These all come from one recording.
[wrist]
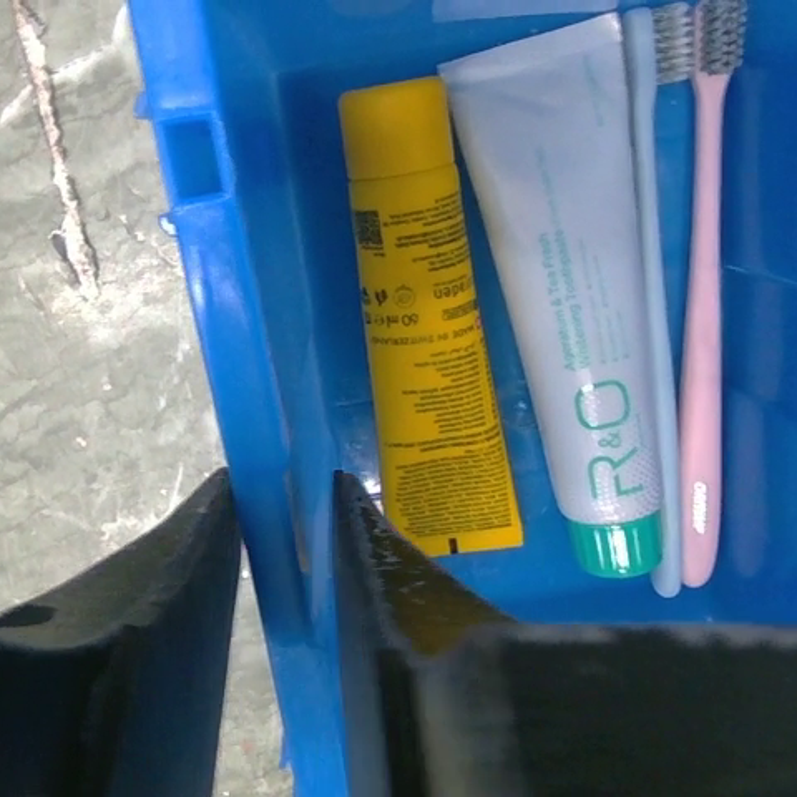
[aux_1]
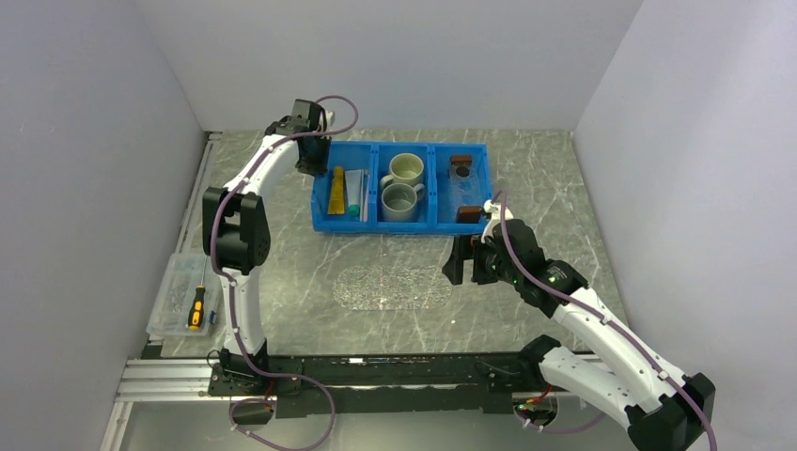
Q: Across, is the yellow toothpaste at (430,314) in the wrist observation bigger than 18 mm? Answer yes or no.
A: Yes.
